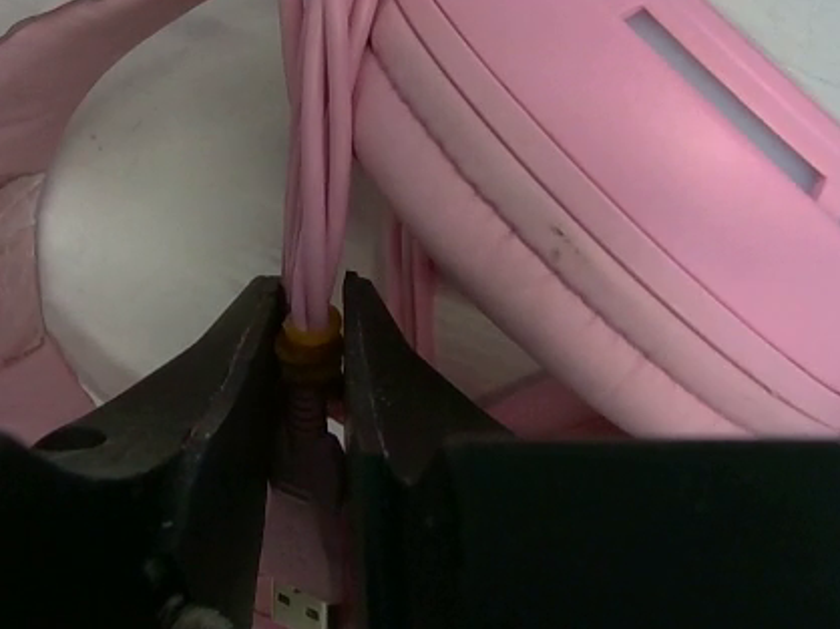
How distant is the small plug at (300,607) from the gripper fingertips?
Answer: 5.3 centimetres
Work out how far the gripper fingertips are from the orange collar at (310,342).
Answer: 2.5 centimetres
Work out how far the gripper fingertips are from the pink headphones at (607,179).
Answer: 6.7 centimetres
